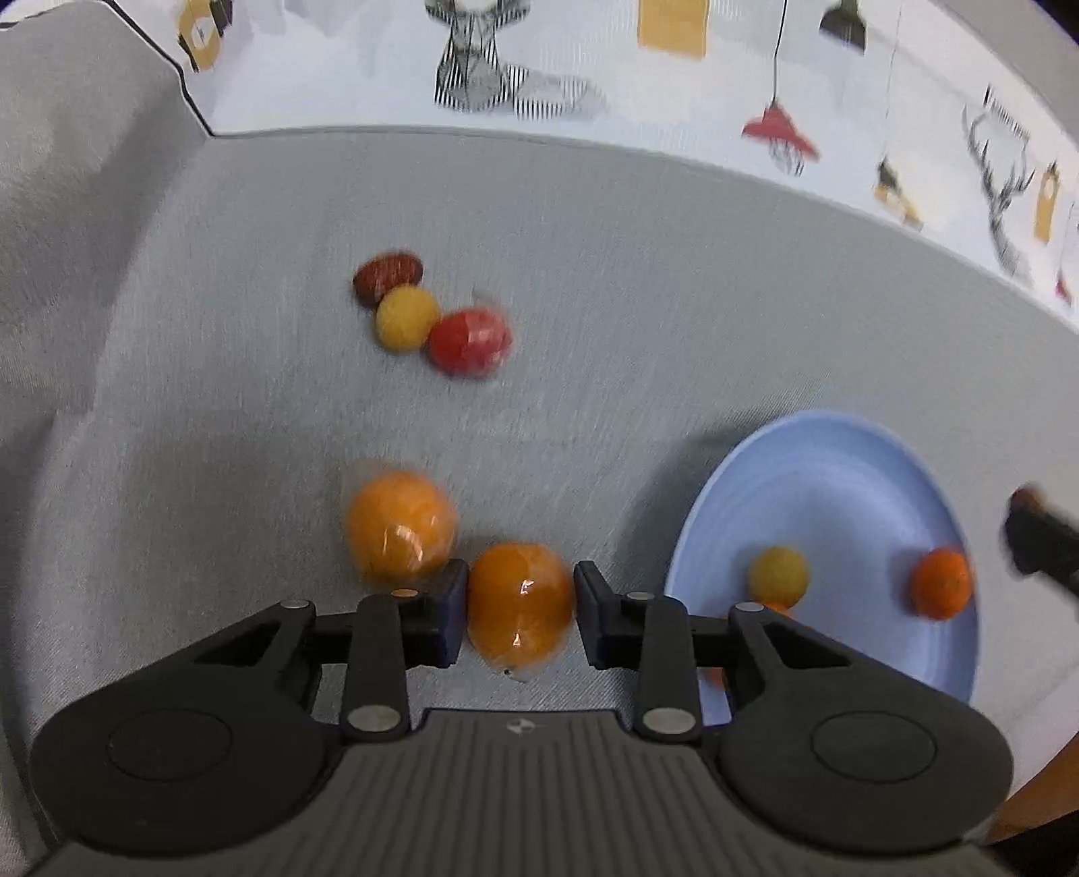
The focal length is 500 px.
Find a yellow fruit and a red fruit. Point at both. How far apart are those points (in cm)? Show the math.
Yellow fruit: pixel (406, 315), depth ≈ 19.4 cm
Red fruit: pixel (470, 342), depth ≈ 18.8 cm
Offset across the image ≈ 3.0 cm
Depth offset = 19.4 - 18.8 = 0.6 cm
Distance = √(offset across the image² + depth offset²) = √(3.0² + 0.6²) = 3.1 cm
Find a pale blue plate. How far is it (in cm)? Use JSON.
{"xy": [818, 482], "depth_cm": 20.8}
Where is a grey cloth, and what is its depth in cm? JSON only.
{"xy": [196, 376], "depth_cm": 19.0}
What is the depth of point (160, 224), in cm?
20.6
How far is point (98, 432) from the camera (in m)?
0.17
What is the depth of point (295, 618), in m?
0.09
